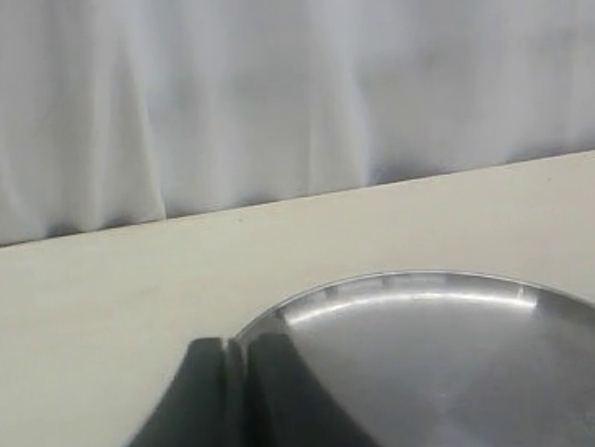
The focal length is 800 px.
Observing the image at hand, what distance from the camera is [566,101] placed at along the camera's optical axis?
2.471 ft

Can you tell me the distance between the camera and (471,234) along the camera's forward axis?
2.094 ft

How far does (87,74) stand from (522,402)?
393 millimetres

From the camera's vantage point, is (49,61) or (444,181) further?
(444,181)

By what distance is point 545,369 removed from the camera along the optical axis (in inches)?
18.32

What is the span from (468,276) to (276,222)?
7.56 inches

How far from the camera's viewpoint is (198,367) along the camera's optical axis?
104 mm

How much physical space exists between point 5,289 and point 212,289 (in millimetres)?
160

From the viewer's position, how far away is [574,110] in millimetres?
759

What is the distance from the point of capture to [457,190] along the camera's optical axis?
0.714 meters

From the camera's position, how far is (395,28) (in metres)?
0.679

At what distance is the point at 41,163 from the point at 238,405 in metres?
0.586

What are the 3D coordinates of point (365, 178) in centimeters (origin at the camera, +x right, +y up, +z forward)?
(6.2, 4.1, 73.3)

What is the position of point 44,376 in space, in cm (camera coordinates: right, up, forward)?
(-15.7, -9.5, 49.1)

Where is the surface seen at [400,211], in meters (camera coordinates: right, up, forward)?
(0.086, 0.010, 0.680)

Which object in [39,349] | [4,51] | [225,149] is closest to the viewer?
[39,349]

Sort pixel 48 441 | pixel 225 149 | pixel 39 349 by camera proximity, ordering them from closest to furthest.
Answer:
pixel 48 441 < pixel 39 349 < pixel 225 149

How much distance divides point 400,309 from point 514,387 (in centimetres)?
9.7

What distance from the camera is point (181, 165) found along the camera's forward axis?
680 mm

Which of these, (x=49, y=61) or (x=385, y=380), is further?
(x=49, y=61)

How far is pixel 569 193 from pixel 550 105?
3.87 inches

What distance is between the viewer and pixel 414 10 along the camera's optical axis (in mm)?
676
